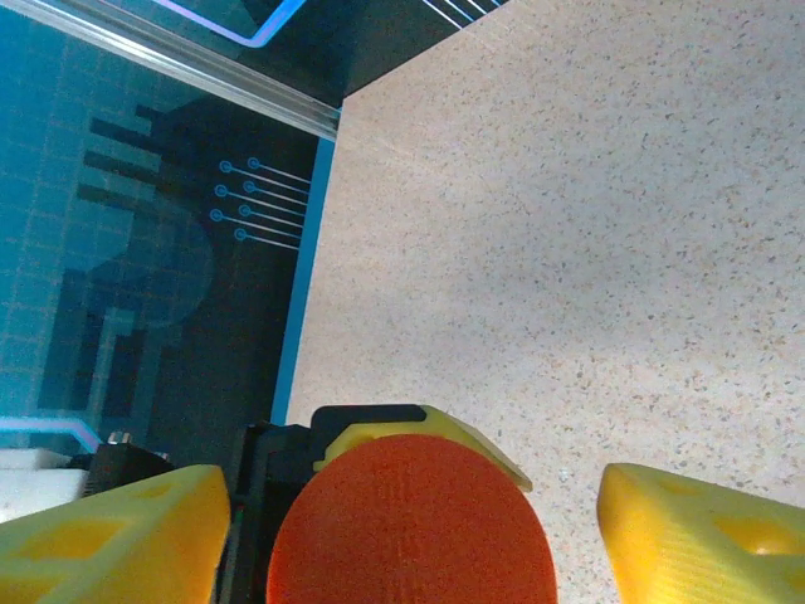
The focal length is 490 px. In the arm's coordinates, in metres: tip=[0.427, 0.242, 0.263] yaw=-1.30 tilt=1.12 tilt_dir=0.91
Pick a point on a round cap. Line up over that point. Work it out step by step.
Round cap: pixel (411, 521)
Where the gripper would land: (411, 490)
Offset right in the picture ≈ 0.007 m
Offset up in the picture ≈ -0.005 m
Picture right, in the arm's axes = (cos(yaw), sin(yaw)) = (cos(-1.30), sin(-1.30)) = (0.267, -0.964)
Picture up, in the arm's axes = (-sin(yaw), cos(yaw)) = (0.964, 0.267)
Move = offset right × picture right + offset up × picture up = 0.007 × (0.267, -0.964) + (-0.005) × (0.964, 0.267) = (-0.003, -0.008) m
Goal = tip + move = (0.427, 0.242) + (-0.003, -0.008) = (0.424, 0.234) m
Length of the move = √((-0.003)² + (-0.008)²) = 0.009 m
Lined up before the move (within 0.02 m)? 0.009 < 0.02, so yes
